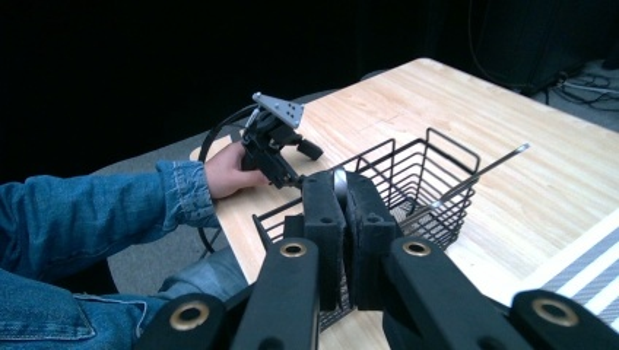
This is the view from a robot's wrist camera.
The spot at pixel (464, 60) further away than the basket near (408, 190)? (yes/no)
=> yes
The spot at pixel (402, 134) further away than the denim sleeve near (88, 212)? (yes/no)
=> yes
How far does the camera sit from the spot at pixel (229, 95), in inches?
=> 56.0in
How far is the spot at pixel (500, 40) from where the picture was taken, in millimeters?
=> 1515mm
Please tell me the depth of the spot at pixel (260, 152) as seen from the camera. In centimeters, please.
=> 43.2cm
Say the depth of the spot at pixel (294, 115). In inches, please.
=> 16.6in
